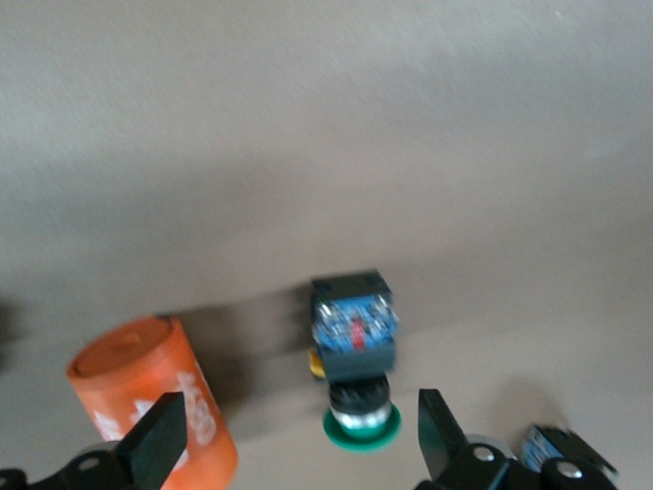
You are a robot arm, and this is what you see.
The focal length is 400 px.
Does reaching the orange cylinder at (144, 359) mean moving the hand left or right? Left!
